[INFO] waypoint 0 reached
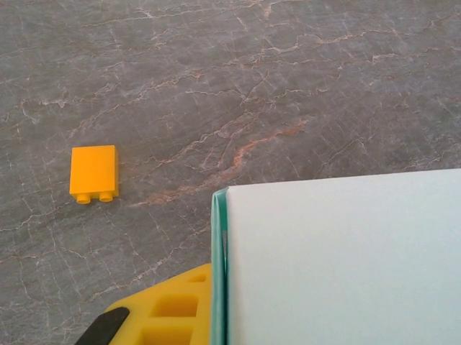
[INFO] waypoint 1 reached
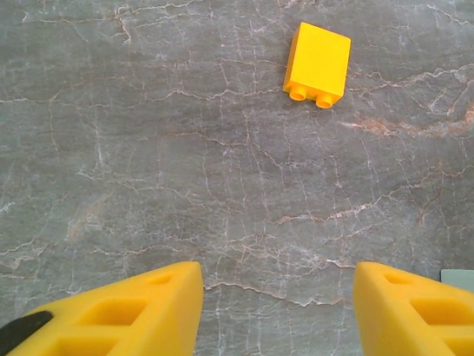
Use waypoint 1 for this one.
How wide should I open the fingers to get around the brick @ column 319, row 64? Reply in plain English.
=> The real-world width of the brick @ column 319, row 64 is close to 34mm.
